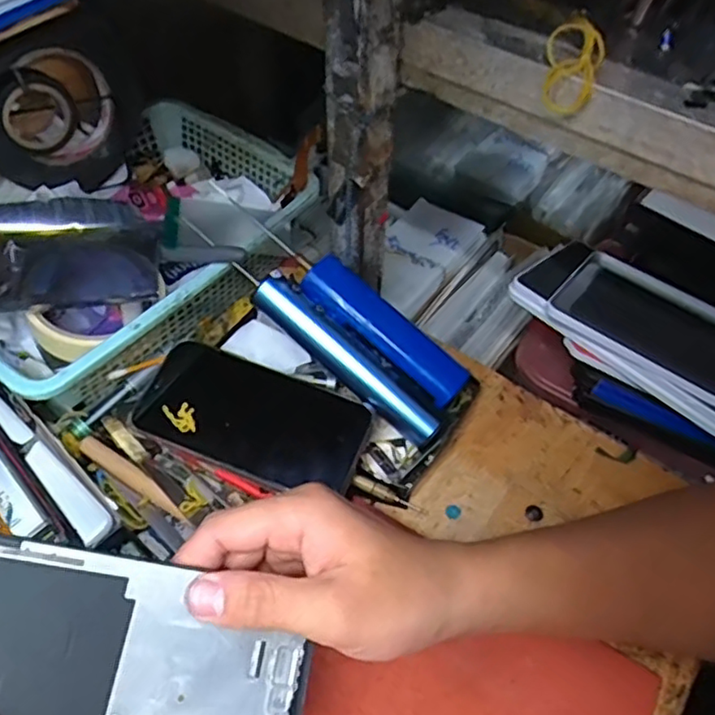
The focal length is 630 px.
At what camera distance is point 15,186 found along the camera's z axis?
46.8cm

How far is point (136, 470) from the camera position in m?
0.405

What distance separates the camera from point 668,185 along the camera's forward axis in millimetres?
306

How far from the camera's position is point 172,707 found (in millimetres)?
263

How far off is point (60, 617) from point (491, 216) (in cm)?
61.1

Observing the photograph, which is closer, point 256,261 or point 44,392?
point 44,392

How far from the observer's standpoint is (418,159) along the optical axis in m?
0.749

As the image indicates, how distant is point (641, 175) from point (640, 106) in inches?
1.55

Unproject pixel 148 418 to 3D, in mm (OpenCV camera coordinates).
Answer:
(-135, 40, 409)

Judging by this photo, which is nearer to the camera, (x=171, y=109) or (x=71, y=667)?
(x=71, y=667)

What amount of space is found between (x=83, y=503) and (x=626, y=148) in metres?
0.356

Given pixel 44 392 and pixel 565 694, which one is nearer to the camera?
pixel 565 694

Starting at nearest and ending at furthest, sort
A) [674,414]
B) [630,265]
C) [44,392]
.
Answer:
1. [44,392]
2. [674,414]
3. [630,265]

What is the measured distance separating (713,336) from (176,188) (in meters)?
0.446

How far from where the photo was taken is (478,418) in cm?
44.9

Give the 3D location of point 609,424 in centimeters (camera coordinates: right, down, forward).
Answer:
(18.7, 5.0, 46.9)

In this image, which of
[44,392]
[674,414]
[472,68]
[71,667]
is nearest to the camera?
[71,667]

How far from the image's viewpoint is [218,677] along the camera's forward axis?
0.903 ft

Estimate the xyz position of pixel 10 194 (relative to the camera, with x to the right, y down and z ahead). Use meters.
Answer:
(-0.255, -0.120, 0.465)

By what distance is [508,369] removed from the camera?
0.535 metres

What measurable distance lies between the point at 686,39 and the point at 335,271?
0.238 meters

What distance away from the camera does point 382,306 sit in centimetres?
43.8

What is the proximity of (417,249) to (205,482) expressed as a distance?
1.109ft
